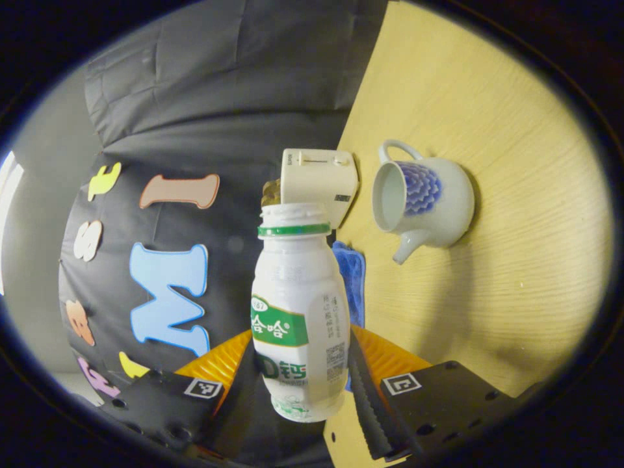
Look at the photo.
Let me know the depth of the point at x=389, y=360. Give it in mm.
It's roughly 87 millimetres from the lens.
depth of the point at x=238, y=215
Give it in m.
Maybe 0.595 metres.
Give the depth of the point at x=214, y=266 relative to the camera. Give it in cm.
Somewhere near 52.9 centimetres.
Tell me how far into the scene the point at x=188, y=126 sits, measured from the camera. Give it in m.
Estimated at 0.687 metres.
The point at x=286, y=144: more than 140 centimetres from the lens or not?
no
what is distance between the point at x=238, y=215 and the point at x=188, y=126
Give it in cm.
I'd say 59.0 centimetres.
